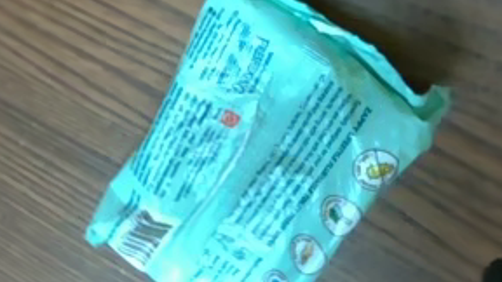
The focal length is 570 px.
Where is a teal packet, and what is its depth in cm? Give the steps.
Position in the image: (260, 194)
Endpoints: (170, 87), (351, 230)
Span in the image = √((351 - 170)² + (230 - 87)²) = 231 px
True span ≈ 6.8 cm
Distance = focal length · true span / span in the image = 570 · 6.8 / 231 = 16.8 cm
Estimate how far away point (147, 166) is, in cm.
18.6
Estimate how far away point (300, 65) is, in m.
0.15
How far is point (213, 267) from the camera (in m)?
0.19
